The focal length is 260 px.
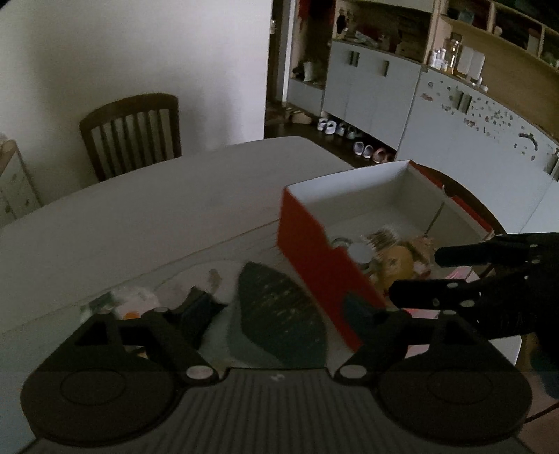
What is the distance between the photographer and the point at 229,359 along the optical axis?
0.905 feet

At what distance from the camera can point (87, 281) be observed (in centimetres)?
32.3

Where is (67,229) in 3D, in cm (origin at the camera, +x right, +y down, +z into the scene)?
(-41.1, -0.6, 38.8)

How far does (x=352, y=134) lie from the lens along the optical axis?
7.884 ft

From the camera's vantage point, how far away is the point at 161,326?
0.278ft

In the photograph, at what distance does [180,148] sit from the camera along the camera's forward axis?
111.0 centimetres

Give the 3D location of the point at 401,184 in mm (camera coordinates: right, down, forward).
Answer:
(245, -96, 473)

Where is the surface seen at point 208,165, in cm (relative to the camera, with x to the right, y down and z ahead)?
(-15.6, -15.1, 55.7)

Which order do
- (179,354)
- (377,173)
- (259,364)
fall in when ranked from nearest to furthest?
1. (179,354)
2. (259,364)
3. (377,173)

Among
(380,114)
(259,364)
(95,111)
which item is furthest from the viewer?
(380,114)

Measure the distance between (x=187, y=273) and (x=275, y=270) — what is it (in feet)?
0.421

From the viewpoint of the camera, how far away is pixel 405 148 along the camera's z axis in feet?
6.300

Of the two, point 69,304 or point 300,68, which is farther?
point 300,68

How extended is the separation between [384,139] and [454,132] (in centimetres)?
67.9

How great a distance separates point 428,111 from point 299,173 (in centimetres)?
169.8

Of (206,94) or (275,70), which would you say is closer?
(206,94)

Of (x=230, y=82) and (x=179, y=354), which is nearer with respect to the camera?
(x=179, y=354)

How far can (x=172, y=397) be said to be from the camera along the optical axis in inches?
1.87

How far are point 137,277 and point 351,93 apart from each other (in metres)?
2.431

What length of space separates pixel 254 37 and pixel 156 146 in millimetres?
713

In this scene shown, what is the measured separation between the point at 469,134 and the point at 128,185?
1994 millimetres

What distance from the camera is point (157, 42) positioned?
31.08 inches

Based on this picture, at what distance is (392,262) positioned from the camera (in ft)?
1.098
